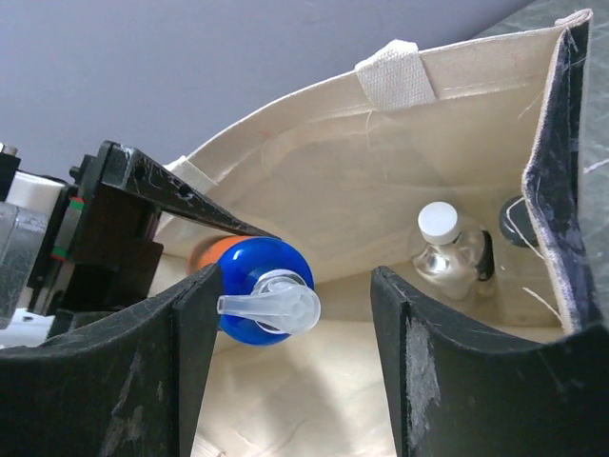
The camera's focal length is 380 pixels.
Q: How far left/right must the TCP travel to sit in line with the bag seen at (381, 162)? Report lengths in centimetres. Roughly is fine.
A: right: 6
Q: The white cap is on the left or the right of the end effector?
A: right
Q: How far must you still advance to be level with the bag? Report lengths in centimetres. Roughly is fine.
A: 14
